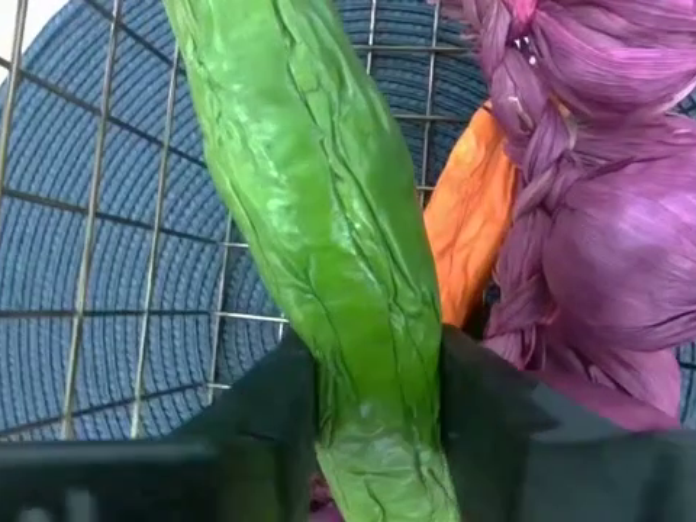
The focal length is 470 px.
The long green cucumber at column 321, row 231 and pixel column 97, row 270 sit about 0.154 metres from each other.
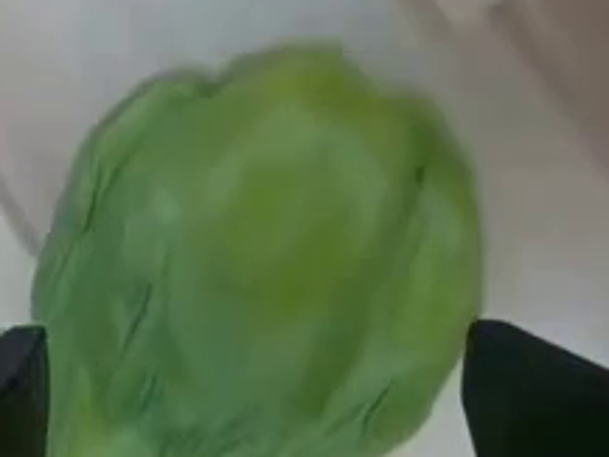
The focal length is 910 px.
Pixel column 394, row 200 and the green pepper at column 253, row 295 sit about 0.022 metres from each other.
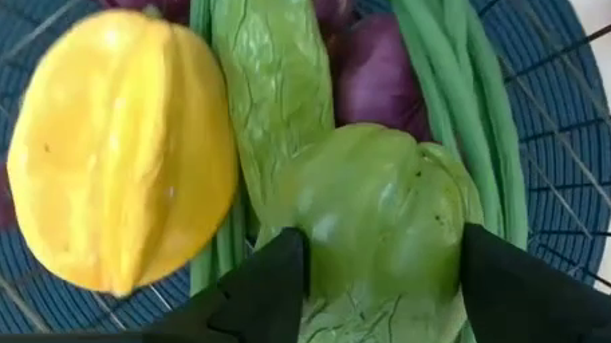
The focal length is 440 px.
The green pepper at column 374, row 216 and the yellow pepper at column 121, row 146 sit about 0.085 metres from each other.
